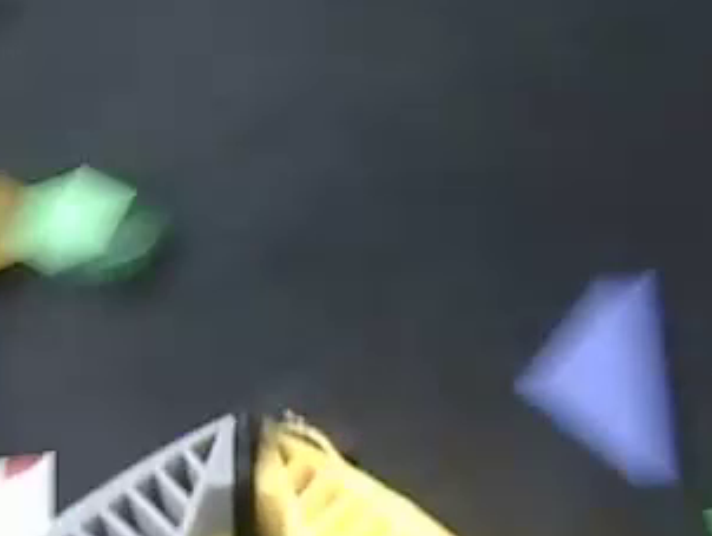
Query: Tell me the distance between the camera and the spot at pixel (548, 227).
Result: 34.5 centimeters
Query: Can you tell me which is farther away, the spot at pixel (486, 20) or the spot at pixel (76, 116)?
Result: The spot at pixel (76, 116)
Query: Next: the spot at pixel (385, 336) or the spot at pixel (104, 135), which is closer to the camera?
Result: The spot at pixel (385, 336)
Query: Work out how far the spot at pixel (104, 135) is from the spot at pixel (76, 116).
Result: 1.7 centimeters
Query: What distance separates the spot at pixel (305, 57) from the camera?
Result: 38.8 centimeters
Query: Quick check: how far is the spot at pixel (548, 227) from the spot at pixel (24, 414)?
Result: 21.0 centimeters
